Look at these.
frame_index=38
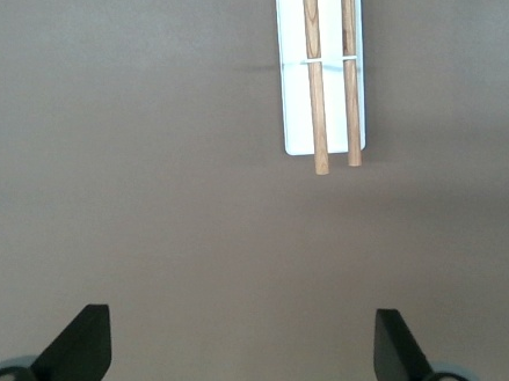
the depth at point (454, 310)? 25.4 in
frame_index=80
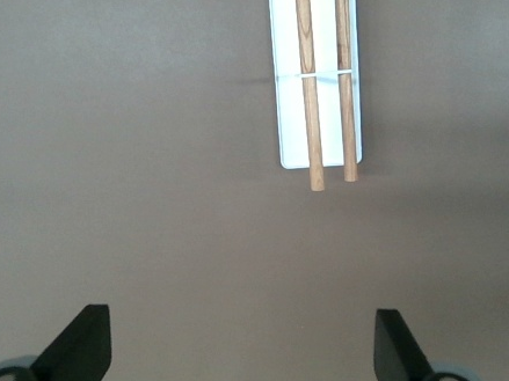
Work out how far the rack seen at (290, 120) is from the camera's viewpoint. 22.2 in
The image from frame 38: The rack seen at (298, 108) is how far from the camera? 22.5 in
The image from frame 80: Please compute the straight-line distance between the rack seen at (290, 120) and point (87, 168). 11.2 in
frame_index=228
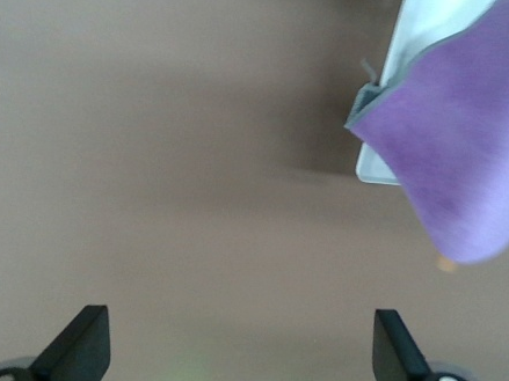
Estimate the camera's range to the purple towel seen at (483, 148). 10.8 in
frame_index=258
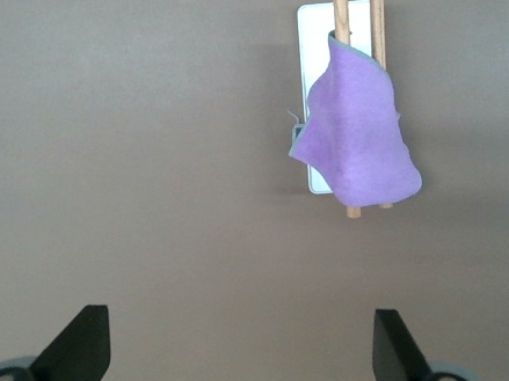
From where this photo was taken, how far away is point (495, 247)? 23.6 in
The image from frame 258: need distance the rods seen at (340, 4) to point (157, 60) 10.1 in
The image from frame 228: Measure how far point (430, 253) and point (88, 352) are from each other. 16.9 in
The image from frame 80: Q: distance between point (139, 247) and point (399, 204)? 14.3 in
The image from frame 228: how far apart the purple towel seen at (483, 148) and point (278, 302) 12.1 in
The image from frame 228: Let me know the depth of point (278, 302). 20.3 in
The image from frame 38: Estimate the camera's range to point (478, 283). 24.9 in
